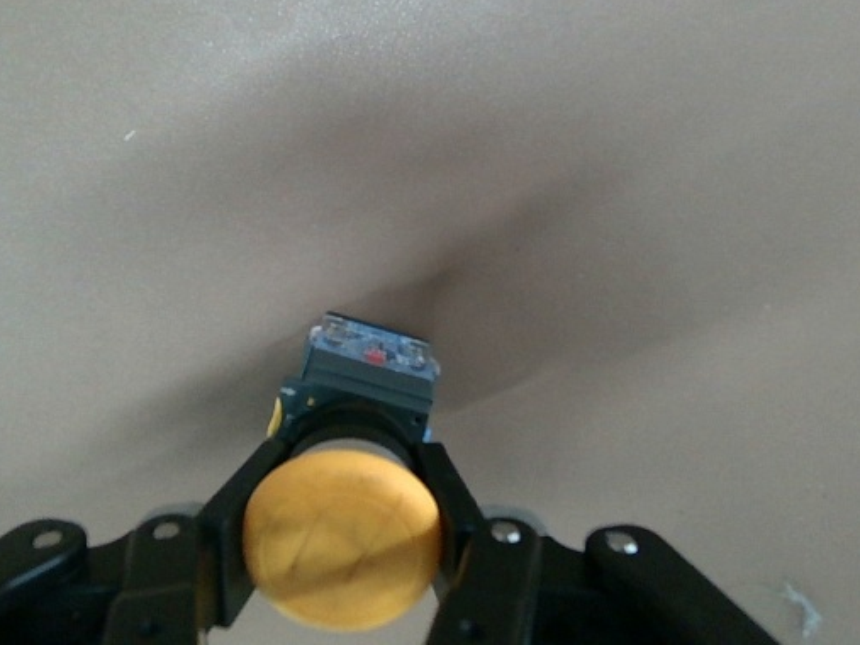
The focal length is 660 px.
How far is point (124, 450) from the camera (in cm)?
20.3
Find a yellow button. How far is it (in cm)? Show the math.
Pixel: (340, 525)
Opposite edges: (245, 540), (440, 540)
Size in the image = 440 − 245 = 195 px
Actual size ≈ 3.6 cm
Distance = focal length × actual size / size in the image = 660 × 3.6 / 195 = 12.2 cm
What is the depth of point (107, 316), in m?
0.192
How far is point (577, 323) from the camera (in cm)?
19.5
